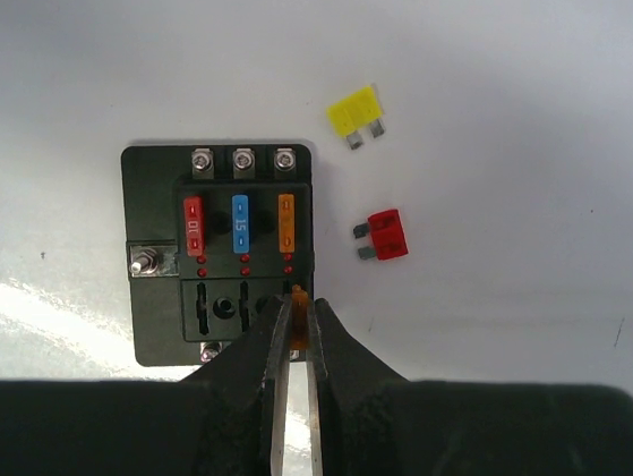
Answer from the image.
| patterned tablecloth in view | nope |
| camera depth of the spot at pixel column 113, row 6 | 6.4 in |
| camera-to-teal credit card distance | not in frame |
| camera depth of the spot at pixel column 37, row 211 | 6.6 in |
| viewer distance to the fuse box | 6.7 in |
